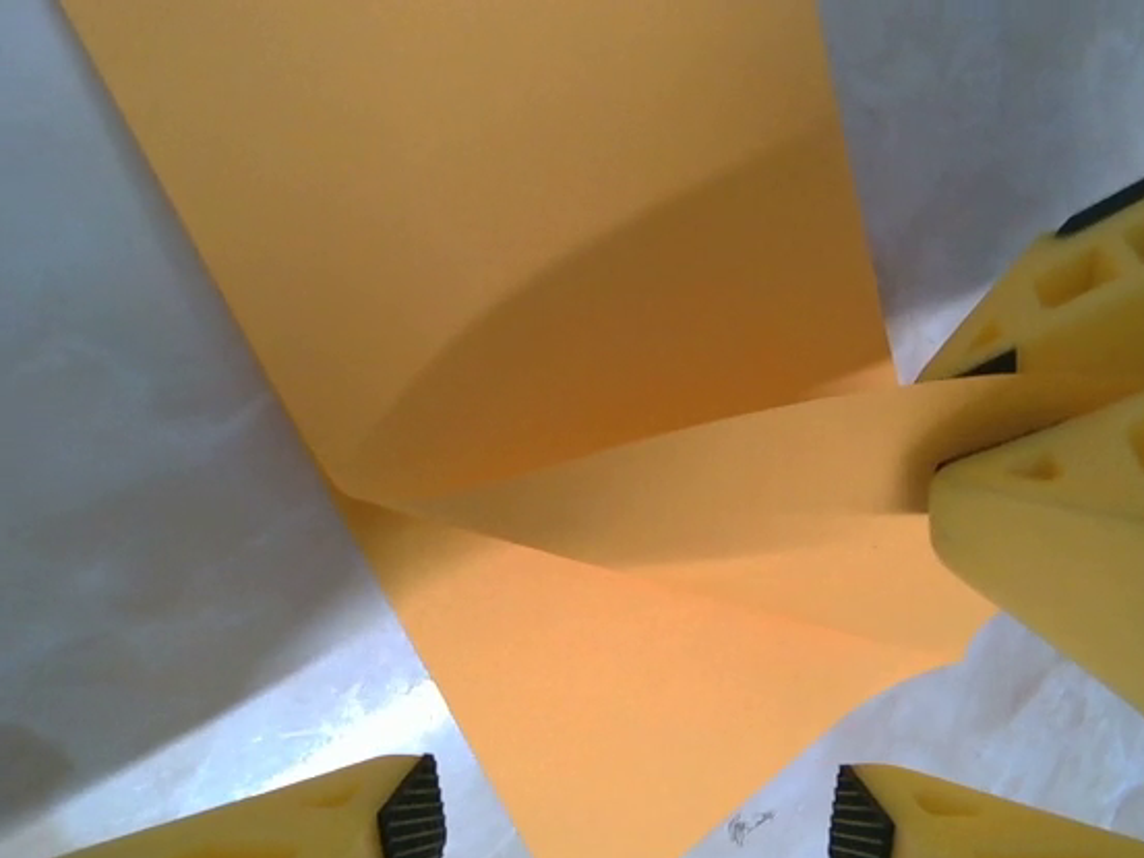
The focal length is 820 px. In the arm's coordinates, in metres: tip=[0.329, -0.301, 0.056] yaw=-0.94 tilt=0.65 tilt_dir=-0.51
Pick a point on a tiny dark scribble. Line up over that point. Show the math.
Tiny dark scribble: pixel (745, 828)
Where the gripper would land: (493, 682)
Gap right in the picture ≈ 0.054 m
Gap up in the picture ≈ -0.045 m
Picture right, in the arm's axes = (cos(yaw), sin(yaw)) = (cos(-0.94), sin(-0.94)) = (0.590, -0.808)
Picture up, in the arm's axes = (-sin(yaw), cos(yaw)) = (0.808, 0.590)
Move = gap right × picture right + gap up × picture up = 0.054 × (0.590, -0.808) + (-0.045) × (0.808, 0.590) = (-0.005, -0.070) m
New position = tip + move = (0.329, -0.301) + (-0.005, -0.070) = (0.324, -0.371) m
Distance to move = √((-0.005)² + (-0.070)²) = 0.070 m
Lined up to begin with (within 0.02 m)? 0.070 ≥ 0.02, so no
